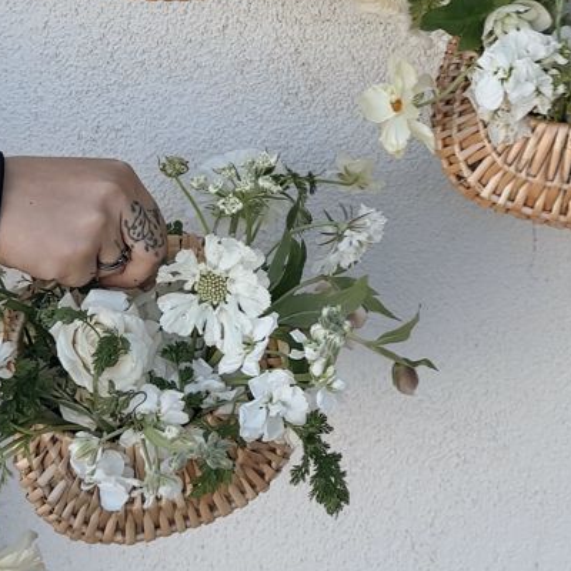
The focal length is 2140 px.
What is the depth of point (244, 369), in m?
1.13
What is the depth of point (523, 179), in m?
1.19
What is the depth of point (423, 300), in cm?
140.1
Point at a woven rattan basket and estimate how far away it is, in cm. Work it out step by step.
Location: (134, 516)
Opposite edges: (27, 496), (274, 478)
Span in pixels = √((274 - 27)² + (496 - 478)²) = 248 px
Real span ≈ 13.7 cm
Distance = focal length · real span / span in pixels = 2140 · 13.7 / 248 = 118.2 cm
